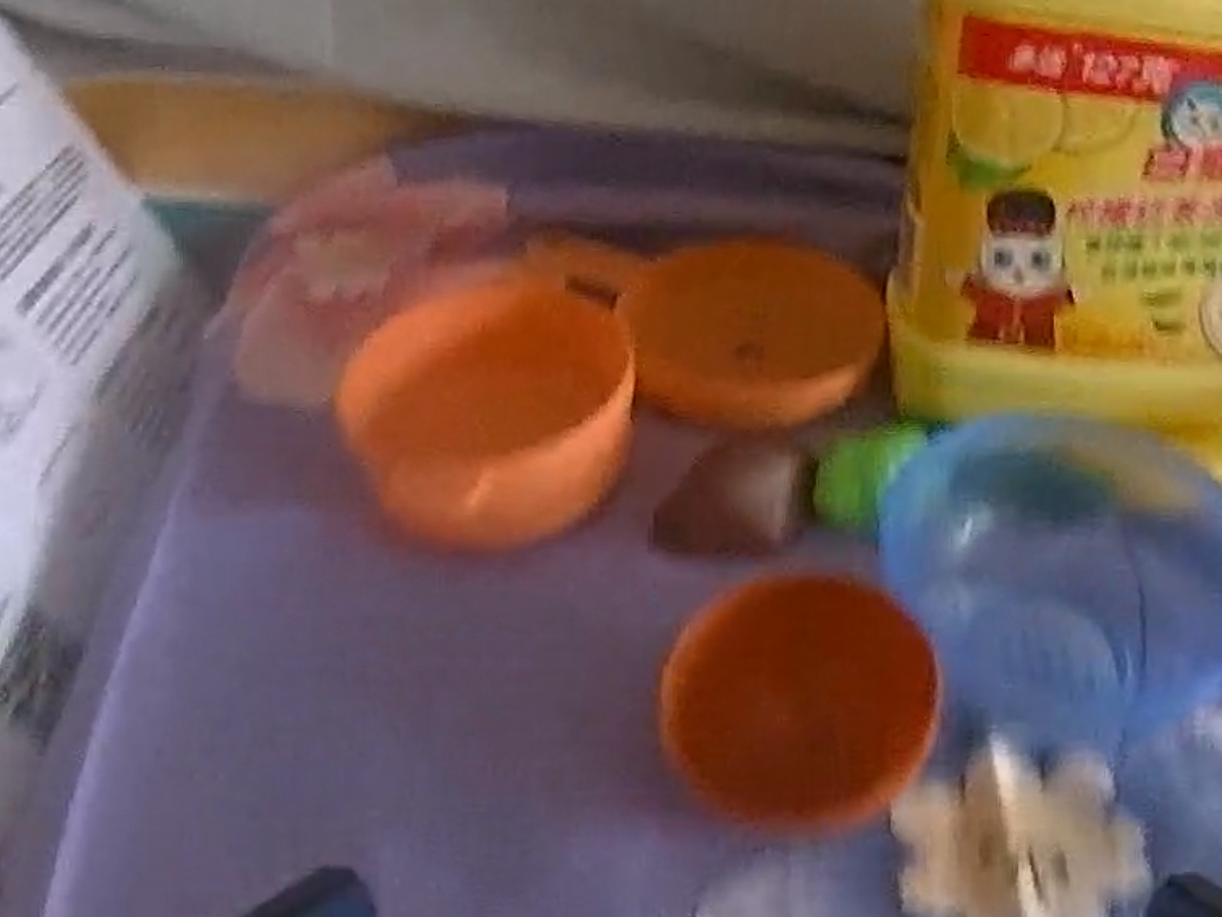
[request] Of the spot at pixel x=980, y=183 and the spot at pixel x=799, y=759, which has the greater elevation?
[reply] spot at pixel x=980, y=183
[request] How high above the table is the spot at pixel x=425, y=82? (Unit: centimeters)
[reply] 7.6
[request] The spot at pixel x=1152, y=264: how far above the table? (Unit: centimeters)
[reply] 7.4
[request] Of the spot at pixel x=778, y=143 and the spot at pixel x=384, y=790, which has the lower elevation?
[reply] spot at pixel x=384, y=790
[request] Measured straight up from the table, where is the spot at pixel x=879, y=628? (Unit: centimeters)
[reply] 3.7
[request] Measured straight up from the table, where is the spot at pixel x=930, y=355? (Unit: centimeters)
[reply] 3.0
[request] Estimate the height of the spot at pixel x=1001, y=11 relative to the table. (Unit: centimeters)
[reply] 14.6
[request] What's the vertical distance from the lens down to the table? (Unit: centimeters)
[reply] 26.0
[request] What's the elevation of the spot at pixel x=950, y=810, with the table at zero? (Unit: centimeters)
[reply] 0.0
